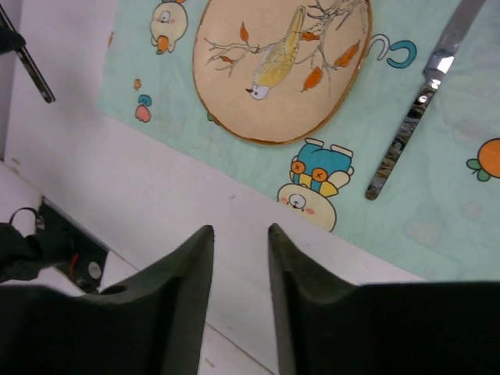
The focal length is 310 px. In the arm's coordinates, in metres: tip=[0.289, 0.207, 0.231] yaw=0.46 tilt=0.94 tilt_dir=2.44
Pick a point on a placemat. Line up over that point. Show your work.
Placemat: pixel (433, 220)
Going straight down, the gripper lands at: (338, 201)
Gap right in the image: about 0.088 m
Gap up in the image: about -0.017 m
Image right, in the arm's axes = (cos(yaw), sin(yaw)) = (cos(0.46), sin(0.46)) = (0.896, 0.444)
Image up, in the arm's axes = (-sin(yaw), cos(yaw)) = (-0.444, 0.896)
Move = gap right * image right + gap up * image up = 0.088 * (0.896, 0.444) + (-0.017) * (-0.444, 0.896) = (0.086, 0.024) m
Goal = tip + move = (0.289, 0.207) + (0.086, 0.024) = (0.375, 0.231) m
Length of the move = sqrt(0.086^2 + 0.024^2) = 0.089 m
Already lined up (within 0.02 m)? 0.089 >= 0.02, so no
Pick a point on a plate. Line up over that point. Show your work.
Plate: pixel (276, 62)
Going straight down, the gripper lands at: (338, 201)
Gap right in the image: about -0.061 m
Gap up in the image: about 0.150 m
Image right, in the arm's axes = (cos(yaw), sin(yaw)) = (cos(0.46), sin(0.46)) = (0.896, 0.444)
Image up, in the arm's axes = (-sin(yaw), cos(yaw)) = (-0.444, 0.896)
Move = gap right * image right + gap up * image up = -0.061 * (0.896, 0.444) + 0.150 * (-0.444, 0.896) = (-0.121, 0.107) m
Goal = tip + move = (0.289, 0.207) + (-0.121, 0.107) = (0.168, 0.314) m
Length of the move = sqrt((-0.121)^2 + 0.107^2) = 0.162 m
Already lined up (within 0.02 m)? 0.162 >= 0.02, so no
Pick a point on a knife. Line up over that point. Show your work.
Knife: pixel (443, 54)
Going straight down, the gripper lands at: (338, 201)
Gap right in the image: about 0.095 m
Gap up in the image: about 0.133 m
Image right, in the arm's axes = (cos(yaw), sin(yaw)) = (cos(0.46), sin(0.46)) = (0.896, 0.444)
Image up, in the arm's axes = (-sin(yaw), cos(yaw)) = (-0.444, 0.896)
Move = gap right * image right + gap up * image up = 0.095 * (0.896, 0.444) + 0.133 * (-0.444, 0.896) = (0.026, 0.161) m
Goal = tip + move = (0.289, 0.207) + (0.026, 0.161) = (0.315, 0.368) m
Length of the move = sqrt(0.026^2 + 0.161^2) = 0.163 m
Already lined up (within 0.02 m)? 0.163 >= 0.02, so no
